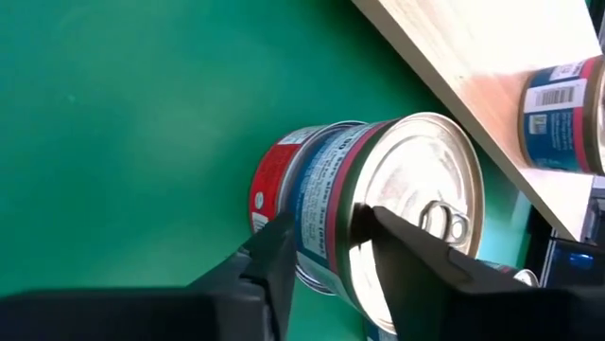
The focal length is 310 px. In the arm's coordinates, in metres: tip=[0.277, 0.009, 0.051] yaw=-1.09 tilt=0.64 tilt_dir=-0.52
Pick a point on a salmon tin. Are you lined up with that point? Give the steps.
Salmon tin: at (561, 140)
Going straight down, the gripper lands at: (330, 222)
Error right in the picture ~ 0.199 m
Error up in the picture ~ 0.035 m
Picture right, in the arm's axes = (cos(yaw), sin(yaw)) = (cos(-1.09), sin(-1.09)) = (0.462, -0.887)
Picture up, in the arm's axes = (-sin(yaw), cos(yaw)) = (0.887, 0.462)
Move = error right * picture right + error up * picture up = 0.199 * (0.462, -0.887) + 0.035 * (0.887, 0.462) = (0.123, -0.160) m
Goal = tip + move = (0.277, 0.009) + (0.123, -0.160) = (0.400, -0.151) m
Length of the move = sqrt(0.123**2 + (-0.160)**2) = 0.202 m
Lined up (within 0.02 m)? 0.202 >= 0.02, so no
